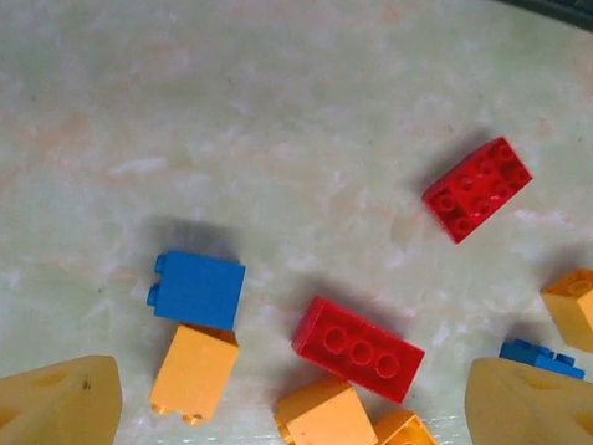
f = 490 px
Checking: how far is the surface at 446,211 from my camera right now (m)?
0.279

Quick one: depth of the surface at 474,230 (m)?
0.280

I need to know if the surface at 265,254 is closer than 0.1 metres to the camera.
No.

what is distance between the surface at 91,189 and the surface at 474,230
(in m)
0.213

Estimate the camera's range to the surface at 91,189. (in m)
0.258

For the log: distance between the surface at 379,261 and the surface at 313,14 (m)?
0.151

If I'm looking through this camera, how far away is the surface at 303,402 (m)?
0.260

